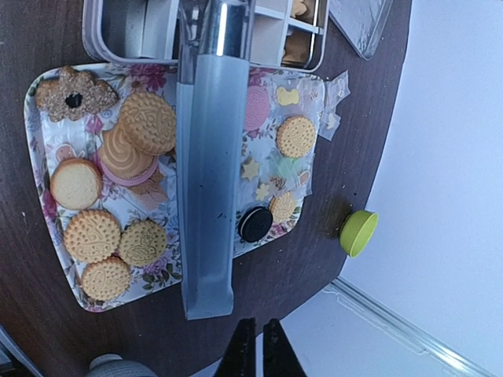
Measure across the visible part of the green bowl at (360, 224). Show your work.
Physical size ≈ 9.4 cm
Edge pixels: (346, 252), (367, 211)
Size in pixels = √((367 − 346)² + (252 − 211)²) = 46 px
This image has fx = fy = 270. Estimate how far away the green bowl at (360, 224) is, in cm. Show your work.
Distance from the camera = focal length × physical size / size in pixels = 270 × 9.4 / 46 = 55.2 cm
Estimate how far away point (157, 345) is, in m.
0.309
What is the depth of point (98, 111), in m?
0.150
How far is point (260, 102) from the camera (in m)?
0.247
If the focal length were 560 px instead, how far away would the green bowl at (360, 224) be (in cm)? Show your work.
Distance from the camera = focal length × physical size / size in pixels = 560 × 9.4 / 46 = 114.4 cm
